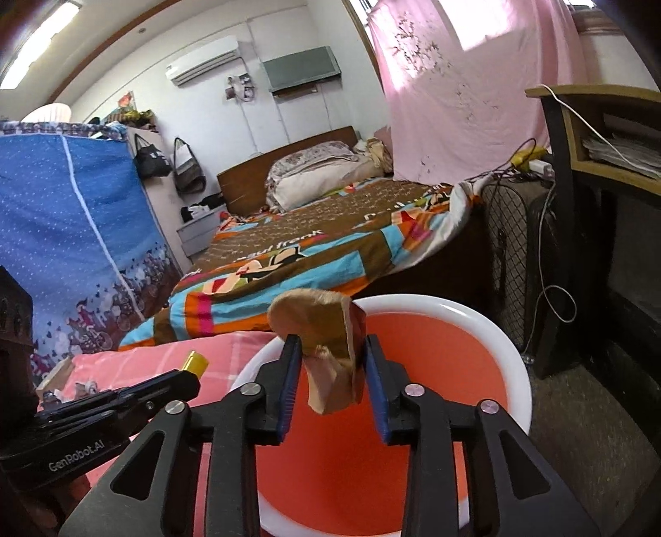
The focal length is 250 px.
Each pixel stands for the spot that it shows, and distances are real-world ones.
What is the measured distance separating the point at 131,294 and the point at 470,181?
1601mm

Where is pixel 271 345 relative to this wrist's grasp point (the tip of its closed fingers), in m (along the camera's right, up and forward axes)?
(-0.066, -0.044, 0.152)

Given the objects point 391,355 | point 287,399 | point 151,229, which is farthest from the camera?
point 151,229

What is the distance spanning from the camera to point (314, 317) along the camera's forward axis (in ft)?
0.358

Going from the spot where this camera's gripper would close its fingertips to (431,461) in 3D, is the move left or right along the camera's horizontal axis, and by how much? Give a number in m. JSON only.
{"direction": "right", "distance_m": 0.024}

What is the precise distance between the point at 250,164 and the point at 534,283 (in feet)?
7.854

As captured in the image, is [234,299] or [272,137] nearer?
[234,299]

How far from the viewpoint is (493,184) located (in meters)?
0.505

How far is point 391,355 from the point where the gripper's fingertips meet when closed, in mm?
198

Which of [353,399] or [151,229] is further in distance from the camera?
[151,229]

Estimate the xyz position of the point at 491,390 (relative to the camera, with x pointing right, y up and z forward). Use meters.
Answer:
(0.146, -0.102, 0.176)

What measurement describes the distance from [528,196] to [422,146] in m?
0.998

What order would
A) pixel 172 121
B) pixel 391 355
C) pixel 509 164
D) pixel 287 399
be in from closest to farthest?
pixel 287 399 < pixel 391 355 < pixel 509 164 < pixel 172 121

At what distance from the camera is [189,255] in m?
2.021

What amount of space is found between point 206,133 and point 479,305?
268.9cm

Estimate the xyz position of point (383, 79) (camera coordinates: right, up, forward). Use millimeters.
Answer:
(365, 1294, 1278)

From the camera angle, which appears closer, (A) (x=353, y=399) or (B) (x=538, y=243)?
(A) (x=353, y=399)

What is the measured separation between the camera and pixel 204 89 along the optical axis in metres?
1.874

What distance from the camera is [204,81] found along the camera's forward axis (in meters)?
1.831

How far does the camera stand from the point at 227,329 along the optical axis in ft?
1.885

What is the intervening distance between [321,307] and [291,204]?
1.808 m

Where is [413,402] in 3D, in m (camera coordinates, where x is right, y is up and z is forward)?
(0.027, -0.040, 0.070)

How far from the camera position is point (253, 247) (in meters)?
1.203

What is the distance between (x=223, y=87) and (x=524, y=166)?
269.7cm

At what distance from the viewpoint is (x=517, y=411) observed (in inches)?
4.85

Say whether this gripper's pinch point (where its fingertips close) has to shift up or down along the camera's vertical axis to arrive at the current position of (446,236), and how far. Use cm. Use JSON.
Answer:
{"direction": "up", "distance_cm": 13.1}

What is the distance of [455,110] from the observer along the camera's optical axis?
0.866 metres
